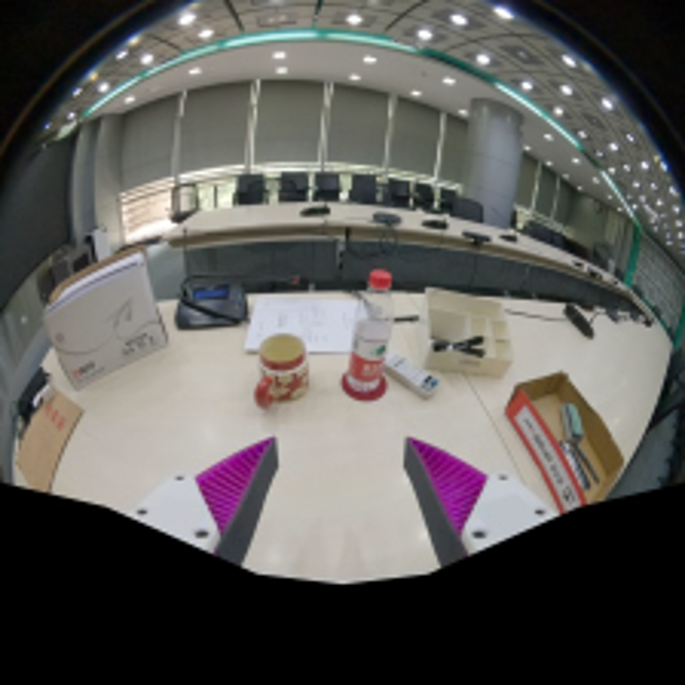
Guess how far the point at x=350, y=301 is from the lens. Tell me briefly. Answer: Roughly 0.8 metres.
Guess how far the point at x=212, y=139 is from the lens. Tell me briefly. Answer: Roughly 3.2 metres.
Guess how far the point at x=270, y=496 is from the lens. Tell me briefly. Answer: Roughly 0.3 metres.
